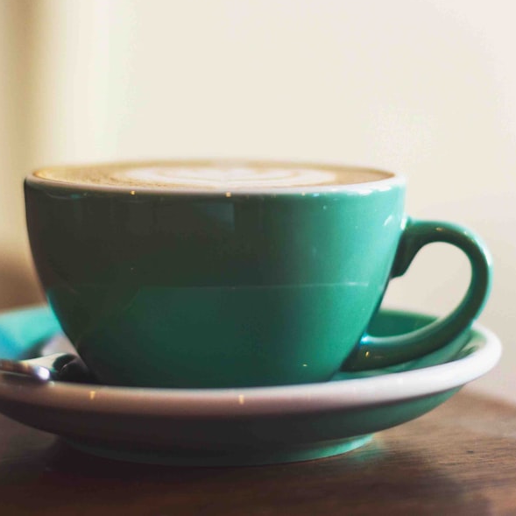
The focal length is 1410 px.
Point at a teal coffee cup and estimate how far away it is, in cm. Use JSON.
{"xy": [234, 270], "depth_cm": 35.3}
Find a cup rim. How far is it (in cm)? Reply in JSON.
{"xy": [208, 192], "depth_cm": 34.9}
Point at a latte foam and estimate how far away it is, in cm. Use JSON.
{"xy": [209, 174], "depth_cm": 40.1}
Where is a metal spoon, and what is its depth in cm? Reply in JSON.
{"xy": [48, 368], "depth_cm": 36.8}
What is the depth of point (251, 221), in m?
0.351
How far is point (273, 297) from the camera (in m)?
0.358
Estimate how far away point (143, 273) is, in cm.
35.6
